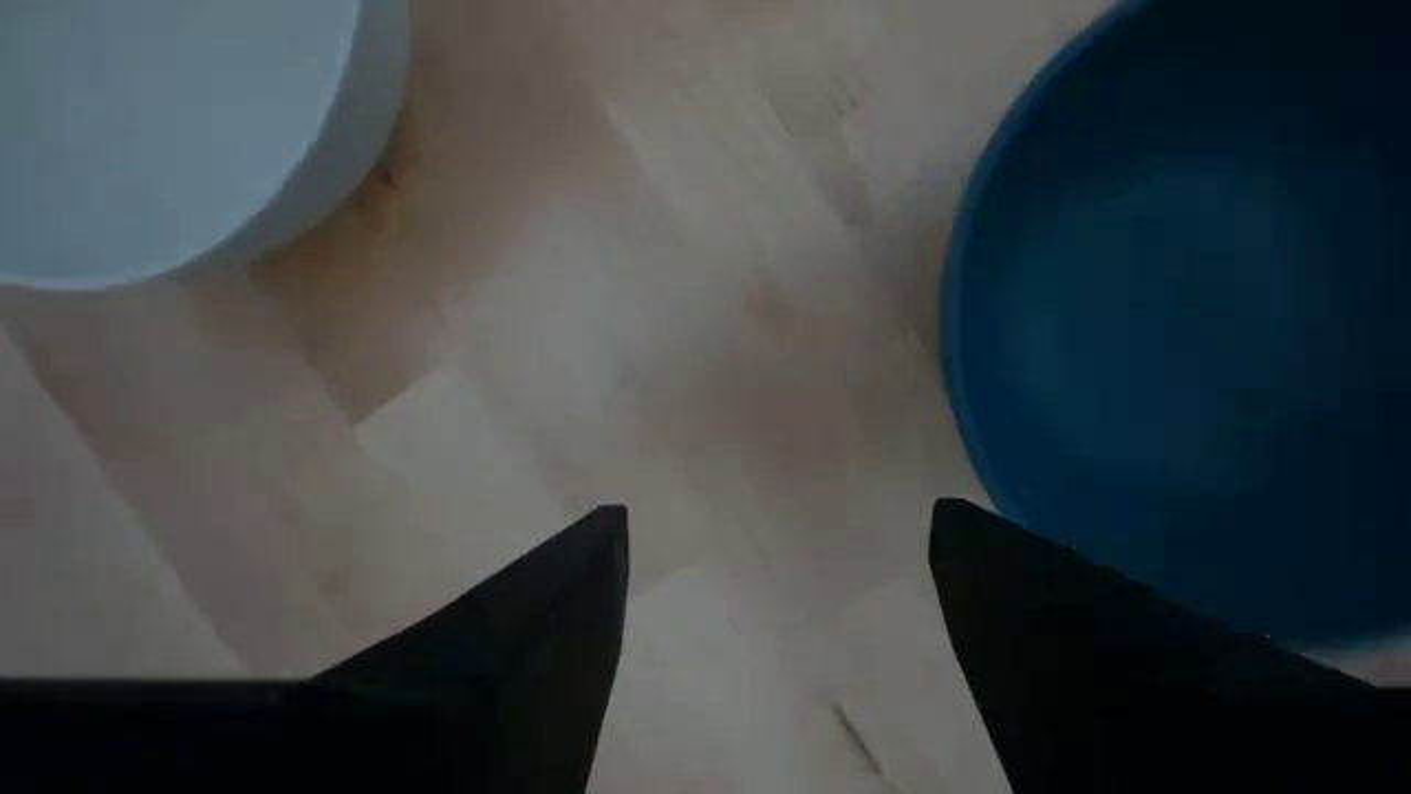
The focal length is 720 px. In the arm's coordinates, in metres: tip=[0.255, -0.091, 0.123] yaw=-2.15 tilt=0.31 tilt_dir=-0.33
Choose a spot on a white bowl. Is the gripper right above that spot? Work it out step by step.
White bowl: at (199, 111)
Going straight down, the gripper lands at: (776, 429)
Error right in the picture ≈ -0.185 m
Error up in the picture ≈ 0.104 m
Picture right, in the arm's axes = (cos(yaw), sin(yaw)) = (cos(-2.15), sin(-2.15)) = (-0.547, -0.837)
Picture up, in the arm's axes = (-sin(yaw), cos(yaw)) = (0.837, -0.547)
Move = error right × picture right + error up × picture up = -0.185 × (-0.547, -0.837) + 0.104 × (0.837, -0.547) = (0.188, 0.098) m
Target = tip + move = (0.255, -0.091) + (0.188, 0.098) = (0.443, 0.007) m
Length of the move = √(0.188² + 0.098²) = 0.212 m
Lined up (within 0.02 m)? 0.212 ≥ 0.02, so no
